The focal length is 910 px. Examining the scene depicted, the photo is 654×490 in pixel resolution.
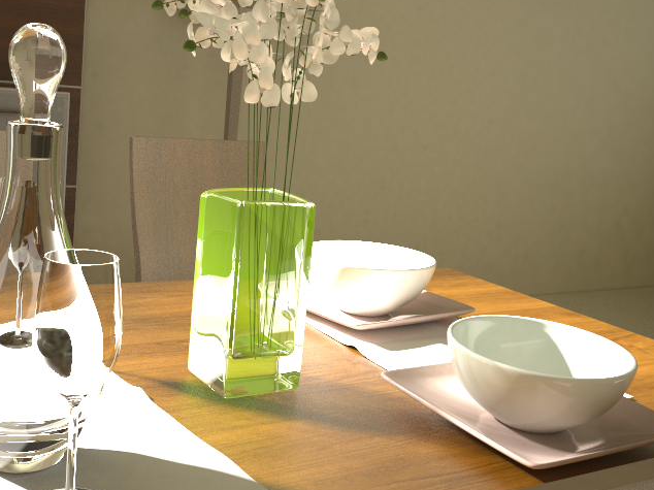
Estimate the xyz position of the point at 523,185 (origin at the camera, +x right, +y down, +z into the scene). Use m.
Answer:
(1.13, -0.35, 5.26)

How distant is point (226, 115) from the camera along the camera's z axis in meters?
3.79

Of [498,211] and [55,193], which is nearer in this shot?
[55,193]

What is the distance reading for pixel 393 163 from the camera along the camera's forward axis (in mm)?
4707

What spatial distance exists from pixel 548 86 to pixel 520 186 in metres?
0.59

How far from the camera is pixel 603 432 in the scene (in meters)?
1.13

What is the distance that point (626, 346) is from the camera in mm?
1578

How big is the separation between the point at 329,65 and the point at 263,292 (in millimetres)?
3363

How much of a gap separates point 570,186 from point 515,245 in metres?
0.54

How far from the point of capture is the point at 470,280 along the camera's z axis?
6.52 ft

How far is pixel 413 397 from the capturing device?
1122mm

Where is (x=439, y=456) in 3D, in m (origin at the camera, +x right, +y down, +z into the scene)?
(0.13, 0.24, 1.04)

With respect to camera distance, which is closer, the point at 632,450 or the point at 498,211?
the point at 632,450

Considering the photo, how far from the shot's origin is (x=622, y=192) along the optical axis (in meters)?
5.76

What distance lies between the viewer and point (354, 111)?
4509 millimetres

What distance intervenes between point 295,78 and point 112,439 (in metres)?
0.48

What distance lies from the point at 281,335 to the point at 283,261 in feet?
0.32

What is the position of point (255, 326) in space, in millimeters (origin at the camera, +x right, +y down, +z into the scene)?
(-89, 101, 1143)

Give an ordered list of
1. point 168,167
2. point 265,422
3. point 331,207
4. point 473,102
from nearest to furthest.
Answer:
point 265,422, point 168,167, point 331,207, point 473,102

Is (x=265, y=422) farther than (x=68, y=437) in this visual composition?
Yes

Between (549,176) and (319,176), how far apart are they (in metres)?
1.61

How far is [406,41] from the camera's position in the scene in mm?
4593

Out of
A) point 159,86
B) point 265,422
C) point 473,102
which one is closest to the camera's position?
point 265,422
